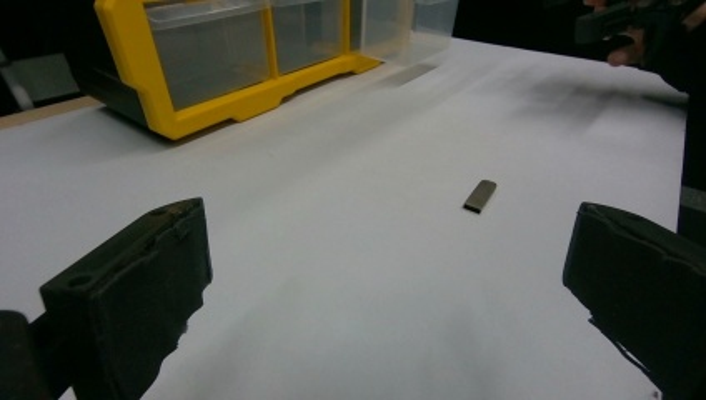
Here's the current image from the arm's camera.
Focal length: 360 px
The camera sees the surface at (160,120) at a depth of 0.287m.
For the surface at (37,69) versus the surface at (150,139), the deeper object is the surface at (37,69).
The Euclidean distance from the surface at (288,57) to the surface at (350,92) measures 0.079m.
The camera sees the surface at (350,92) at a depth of 0.420m.
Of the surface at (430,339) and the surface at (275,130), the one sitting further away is the surface at (275,130).
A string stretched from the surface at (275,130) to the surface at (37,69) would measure 1.453m.
